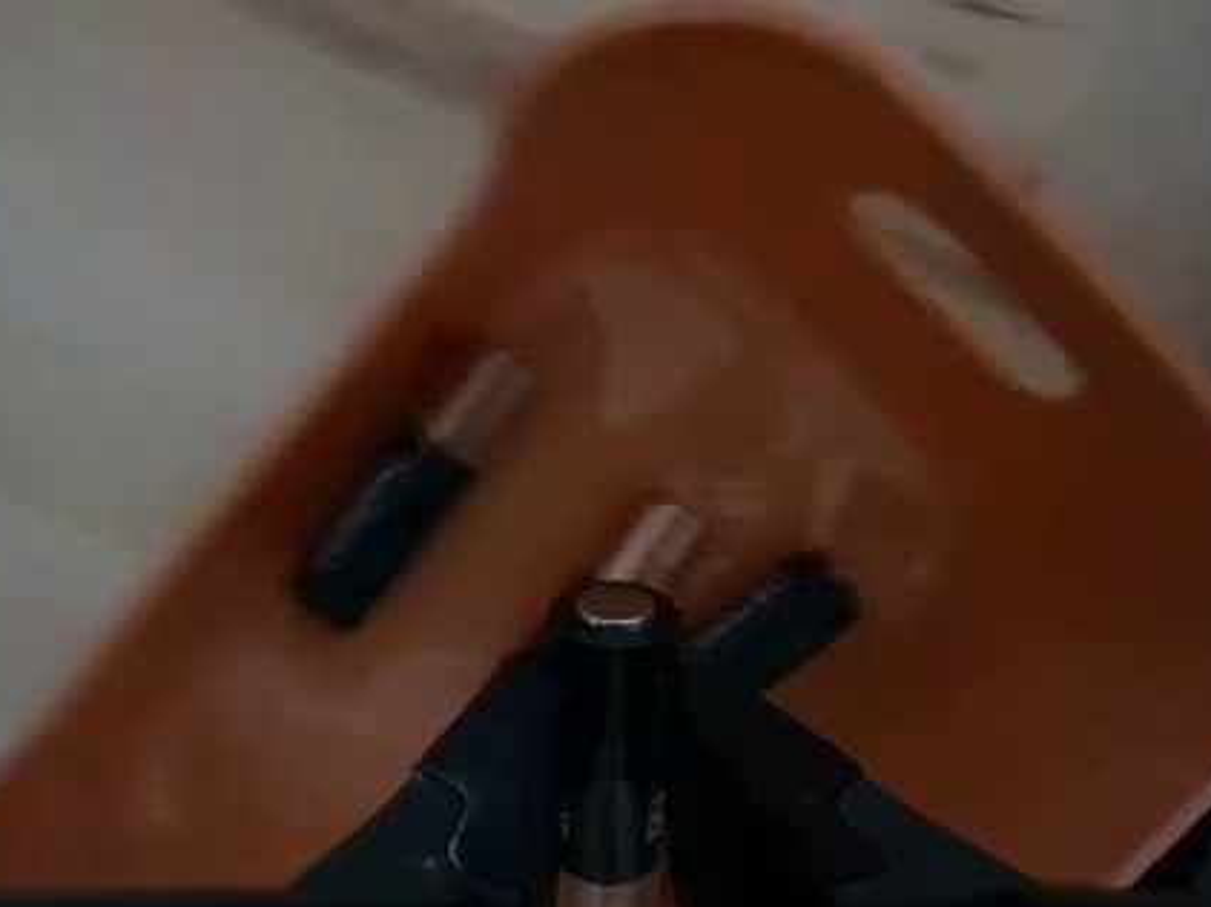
3D distance between the orange tray seen at <1060, 532> and the dark battery seen at <429, 460> (cm): 10
the dark battery seen at <429, 460> length estimate (cm): 5
